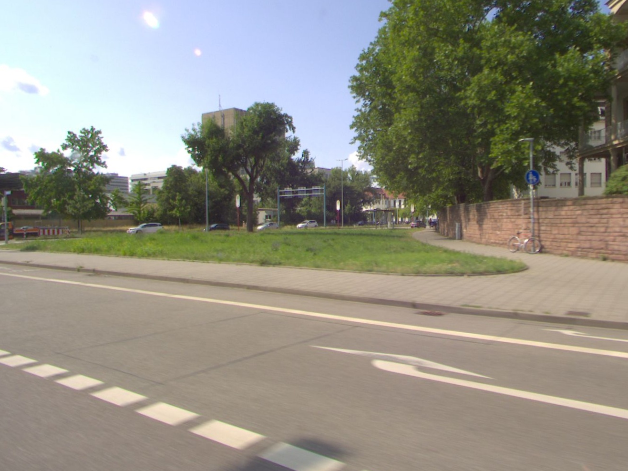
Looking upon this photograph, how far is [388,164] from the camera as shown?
1301 inches

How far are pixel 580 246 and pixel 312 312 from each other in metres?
12.4

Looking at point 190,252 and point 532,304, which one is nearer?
point 532,304

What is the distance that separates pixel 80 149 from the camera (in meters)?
75.1

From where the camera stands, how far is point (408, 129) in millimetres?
26189

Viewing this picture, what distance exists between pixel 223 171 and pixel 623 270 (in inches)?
1250

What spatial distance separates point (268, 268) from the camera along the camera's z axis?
49.9 feet

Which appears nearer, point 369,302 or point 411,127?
point 369,302

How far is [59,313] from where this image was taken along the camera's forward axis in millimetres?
8943

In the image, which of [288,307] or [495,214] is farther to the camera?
[495,214]

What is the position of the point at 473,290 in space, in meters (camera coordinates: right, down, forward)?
(3.59, 1.20, 10.25)

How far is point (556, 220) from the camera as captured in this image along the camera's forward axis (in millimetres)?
17678

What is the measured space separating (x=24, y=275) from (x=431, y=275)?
12708mm

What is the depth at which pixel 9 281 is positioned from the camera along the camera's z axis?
1428 cm

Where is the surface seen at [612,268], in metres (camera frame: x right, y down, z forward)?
(9.14, 0.98, 13.49)

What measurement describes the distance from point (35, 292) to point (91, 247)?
11926 mm

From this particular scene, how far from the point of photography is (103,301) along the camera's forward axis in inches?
412

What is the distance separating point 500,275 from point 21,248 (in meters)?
25.7

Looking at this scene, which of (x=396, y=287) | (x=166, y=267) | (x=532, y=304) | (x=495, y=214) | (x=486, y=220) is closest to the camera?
(x=532, y=304)

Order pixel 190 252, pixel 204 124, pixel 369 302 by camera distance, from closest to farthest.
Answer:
pixel 369 302 < pixel 190 252 < pixel 204 124

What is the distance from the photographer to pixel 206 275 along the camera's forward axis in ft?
45.9

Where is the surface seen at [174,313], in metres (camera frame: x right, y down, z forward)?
(-2.49, 1.36, 8.83)

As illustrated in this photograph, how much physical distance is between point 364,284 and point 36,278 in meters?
10.2
